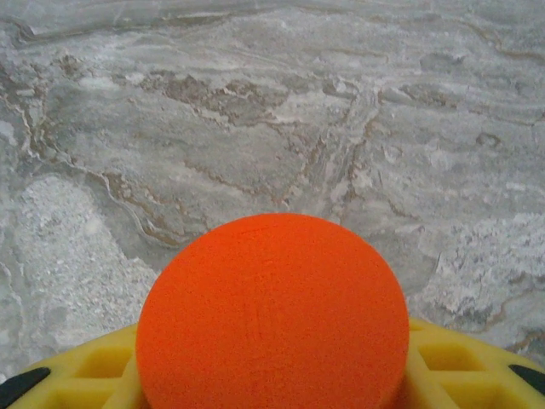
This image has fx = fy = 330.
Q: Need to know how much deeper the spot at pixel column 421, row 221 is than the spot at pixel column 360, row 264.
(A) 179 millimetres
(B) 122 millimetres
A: B
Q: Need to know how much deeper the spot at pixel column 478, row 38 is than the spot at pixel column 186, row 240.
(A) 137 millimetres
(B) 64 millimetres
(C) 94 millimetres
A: B
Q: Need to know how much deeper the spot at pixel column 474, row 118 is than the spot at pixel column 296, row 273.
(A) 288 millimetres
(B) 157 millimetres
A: B
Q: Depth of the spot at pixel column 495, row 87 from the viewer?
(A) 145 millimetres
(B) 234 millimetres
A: B
